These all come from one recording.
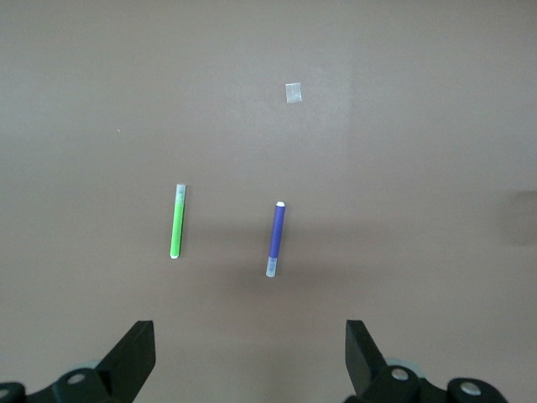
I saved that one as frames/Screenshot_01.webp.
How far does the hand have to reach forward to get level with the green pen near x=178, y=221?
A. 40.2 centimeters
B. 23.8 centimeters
A

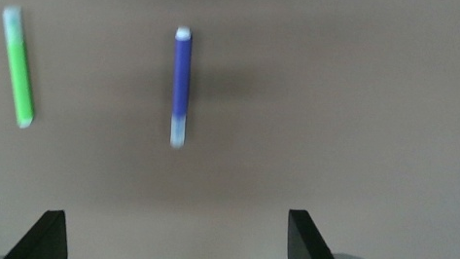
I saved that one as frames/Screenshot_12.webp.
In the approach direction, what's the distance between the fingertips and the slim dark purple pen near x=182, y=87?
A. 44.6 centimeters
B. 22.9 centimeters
B

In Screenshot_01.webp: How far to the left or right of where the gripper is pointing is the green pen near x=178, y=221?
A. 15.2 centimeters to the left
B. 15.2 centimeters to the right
A

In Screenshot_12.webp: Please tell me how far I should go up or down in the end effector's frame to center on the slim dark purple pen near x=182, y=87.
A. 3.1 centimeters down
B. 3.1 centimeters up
B

